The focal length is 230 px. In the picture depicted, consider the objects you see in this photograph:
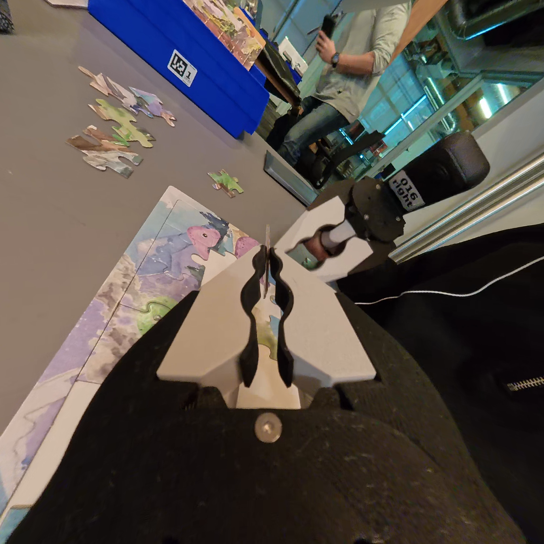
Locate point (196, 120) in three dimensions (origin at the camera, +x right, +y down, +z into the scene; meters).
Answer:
(-0.128, -0.257, 0.387)

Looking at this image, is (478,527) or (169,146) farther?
(169,146)

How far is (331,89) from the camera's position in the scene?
1673mm

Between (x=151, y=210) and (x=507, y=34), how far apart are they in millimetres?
4595

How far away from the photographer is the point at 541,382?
19.0 centimetres

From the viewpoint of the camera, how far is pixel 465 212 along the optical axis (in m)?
2.63

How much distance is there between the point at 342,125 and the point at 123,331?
216.9 cm

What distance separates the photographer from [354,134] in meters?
3.54

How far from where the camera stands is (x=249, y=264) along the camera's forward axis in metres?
0.11

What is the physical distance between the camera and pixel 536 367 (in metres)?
0.20

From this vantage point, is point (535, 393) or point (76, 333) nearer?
point (76, 333)

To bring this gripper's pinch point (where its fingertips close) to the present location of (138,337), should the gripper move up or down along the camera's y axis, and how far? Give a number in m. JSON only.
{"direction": "down", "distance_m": 0.055}

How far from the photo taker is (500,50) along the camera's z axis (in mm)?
2729

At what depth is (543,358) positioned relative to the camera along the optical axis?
0.20 m

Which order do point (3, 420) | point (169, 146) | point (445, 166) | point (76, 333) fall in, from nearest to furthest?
point (3, 420), point (76, 333), point (445, 166), point (169, 146)

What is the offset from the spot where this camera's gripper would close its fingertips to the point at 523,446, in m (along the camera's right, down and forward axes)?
(0.192, 0.147, 0.021)

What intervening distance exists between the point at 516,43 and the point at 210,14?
13.549 ft

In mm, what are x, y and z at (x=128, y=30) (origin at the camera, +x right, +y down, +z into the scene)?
(-220, -371, 351)

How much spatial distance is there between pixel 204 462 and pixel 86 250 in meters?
0.16

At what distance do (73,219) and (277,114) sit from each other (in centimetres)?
516.2

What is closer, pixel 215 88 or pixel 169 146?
pixel 169 146

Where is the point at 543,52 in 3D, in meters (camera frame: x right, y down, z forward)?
(2.695, -2.180, 2.268)

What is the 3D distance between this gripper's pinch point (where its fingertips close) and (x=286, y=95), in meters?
1.65

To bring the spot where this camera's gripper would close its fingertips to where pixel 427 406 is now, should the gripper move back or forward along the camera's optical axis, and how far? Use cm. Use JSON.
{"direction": "back", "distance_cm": 9.5}

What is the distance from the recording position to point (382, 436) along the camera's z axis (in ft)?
0.16

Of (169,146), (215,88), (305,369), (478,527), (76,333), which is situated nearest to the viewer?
(478,527)

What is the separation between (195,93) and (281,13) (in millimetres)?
6054
